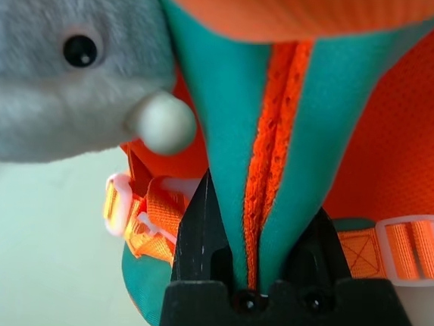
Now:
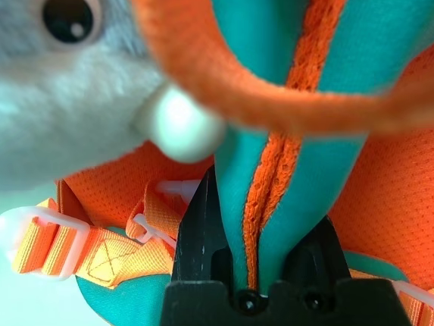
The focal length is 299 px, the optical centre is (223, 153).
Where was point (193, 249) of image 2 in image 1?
on the gripper
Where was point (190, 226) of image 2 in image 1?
on the gripper
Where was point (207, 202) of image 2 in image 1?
on the gripper
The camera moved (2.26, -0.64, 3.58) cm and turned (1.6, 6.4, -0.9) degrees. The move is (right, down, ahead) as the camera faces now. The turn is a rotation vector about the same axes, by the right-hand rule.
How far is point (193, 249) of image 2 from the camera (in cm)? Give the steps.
In image 1: it moves with the camera, so can't triangulate
Depth by eye ≈ 7.8 cm
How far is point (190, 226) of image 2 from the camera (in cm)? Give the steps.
In image 1: it moves with the camera, so can't triangulate
Depth by eye ≈ 8.5 cm
